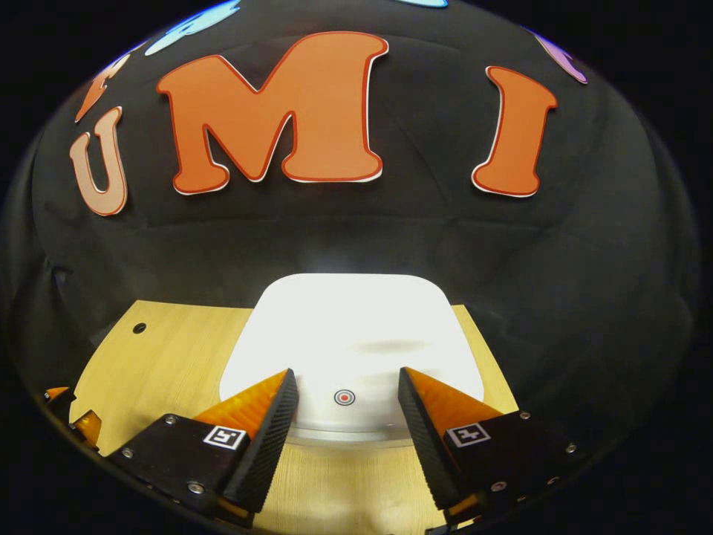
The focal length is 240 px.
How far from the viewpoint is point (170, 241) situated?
42.3cm

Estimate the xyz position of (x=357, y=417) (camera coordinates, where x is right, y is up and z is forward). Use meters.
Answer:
(0.002, -0.118, 0.137)

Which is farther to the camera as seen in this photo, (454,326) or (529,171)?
(529,171)

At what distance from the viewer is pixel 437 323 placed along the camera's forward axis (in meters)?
0.232

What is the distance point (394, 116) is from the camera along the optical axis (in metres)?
0.279

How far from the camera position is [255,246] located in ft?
1.465

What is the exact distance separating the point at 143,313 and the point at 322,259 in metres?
0.701

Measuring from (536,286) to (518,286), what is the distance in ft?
0.182

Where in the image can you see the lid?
[353,326]

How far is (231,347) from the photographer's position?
515mm

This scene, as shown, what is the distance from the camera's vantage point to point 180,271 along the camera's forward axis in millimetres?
499

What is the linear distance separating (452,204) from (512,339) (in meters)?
0.547

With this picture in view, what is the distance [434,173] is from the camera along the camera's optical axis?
34.9 cm

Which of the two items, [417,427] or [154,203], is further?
[154,203]

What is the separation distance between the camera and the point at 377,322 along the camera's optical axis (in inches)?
9.36

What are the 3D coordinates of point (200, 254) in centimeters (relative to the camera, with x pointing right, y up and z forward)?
(-34.7, 3.6, 45.8)

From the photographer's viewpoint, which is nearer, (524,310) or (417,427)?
(417,427)

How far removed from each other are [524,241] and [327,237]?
0.441 m
